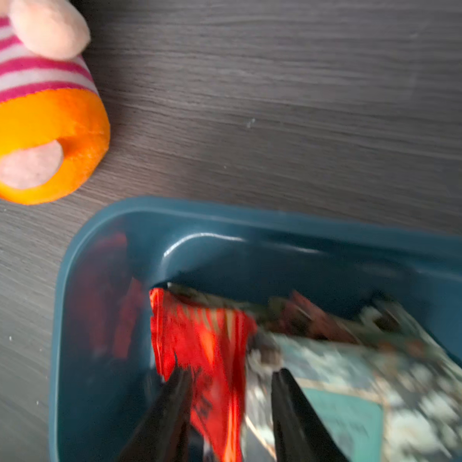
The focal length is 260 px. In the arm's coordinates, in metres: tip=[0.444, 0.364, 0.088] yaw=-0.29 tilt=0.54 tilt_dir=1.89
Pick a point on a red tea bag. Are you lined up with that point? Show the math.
Red tea bag: at (200, 340)
Going straight down, the gripper lands at: (257, 351)
Error right in the picture ≈ -0.029 m
Error up in the picture ≈ 0.000 m
Picture right, in the arm's axes = (cos(yaw), sin(yaw)) = (cos(-0.29), sin(-0.29)) = (0.958, -0.286)
Picture up, in the arm's axes = (-sin(yaw), cos(yaw)) = (0.286, 0.958)
Move = error right * picture right + error up * picture up = -0.029 * (0.958, -0.286) + 0.000 * (0.286, 0.958) = (-0.028, 0.008) m
New position = tip + move = (0.444, 0.364) + (-0.028, 0.008) = (0.416, 0.372) m
Distance to move = sqrt((-0.028)^2 + 0.008^2) = 0.029 m
Lined up (within 0.02 m)? 0.029 >= 0.02, so no
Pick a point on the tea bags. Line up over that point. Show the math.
Tea bags: at (359, 359)
Going straight down, the gripper lands at: (257, 351)
Error right in the picture ≈ 0.042 m
Error up in the picture ≈ 0.001 m
Picture right, in the arm's axes = (cos(yaw), sin(yaw)) = (cos(-0.29), sin(-0.29)) = (0.958, -0.286)
Picture up, in the arm's axes = (-sin(yaw), cos(yaw)) = (0.286, 0.958)
Move = error right * picture right + error up * picture up = 0.042 * (0.958, -0.286) + 0.001 * (0.286, 0.958) = (0.041, -0.011) m
New position = tip + move = (0.444, 0.364) + (0.041, -0.011) = (0.485, 0.353) m
Distance to move = sqrt(0.041^2 + (-0.011)^2) = 0.042 m
Lined up before the move (within 0.02 m)? 0.042 >= 0.02, so no
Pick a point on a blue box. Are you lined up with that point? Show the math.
Blue box: at (159, 208)
Going straight down, the gripper lands at: (257, 351)
Error right in the picture ≈ -0.033 m
Error up in the picture ≈ 0.059 m
Picture right, in the arm's axes = (cos(yaw), sin(yaw)) = (cos(-0.29), sin(-0.29)) = (0.958, -0.286)
Picture up, in the arm's axes = (-sin(yaw), cos(yaw)) = (0.286, 0.958)
Move = error right * picture right + error up * picture up = -0.033 * (0.958, -0.286) + 0.059 * (0.286, 0.958) = (-0.015, 0.066) m
New position = tip + move = (0.444, 0.364) + (-0.015, 0.066) = (0.429, 0.430) m
Distance to move = sqrt((-0.015)^2 + 0.066^2) = 0.068 m
Lined up (within 0.02 m)? 0.068 >= 0.02, so no
